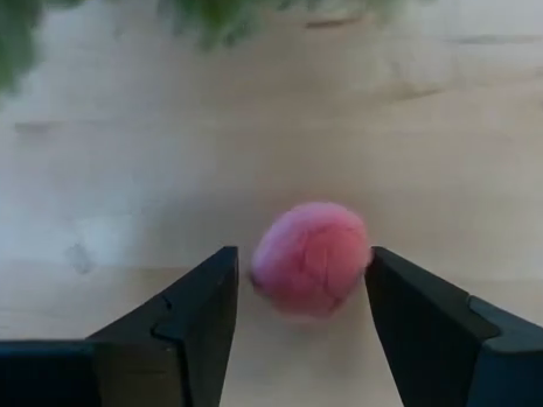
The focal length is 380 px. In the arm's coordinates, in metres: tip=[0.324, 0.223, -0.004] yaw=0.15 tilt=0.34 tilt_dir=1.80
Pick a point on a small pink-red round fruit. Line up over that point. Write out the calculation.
Small pink-red round fruit: at (311, 258)
Spot straight below the gripper: (309, 266)
Gap right in the picture ≈ -0.001 m
Gap up in the picture ≈ 0.003 m
Picture right, in the arm's axes = (cos(yaw), sin(yaw)) = (cos(0.15), sin(0.15)) = (0.989, 0.149)
Picture up, in the arm's axes = (-sin(yaw), cos(yaw)) = (-0.149, 0.989)
Move = gap right · picture right + gap up · picture up = -0.001 · (0.989, 0.149) + 0.003 · (-0.149, 0.989) = (-0.001, 0.003) m
Goal = tip + move = (0.324, 0.223) + (-0.001, 0.003) = (0.323, 0.226) m
Distance to move = √((-0.001)² + 0.003²) = 0.003 m
Lined up before moving (within 0.02 m)? 0.003 < 0.02, so yes
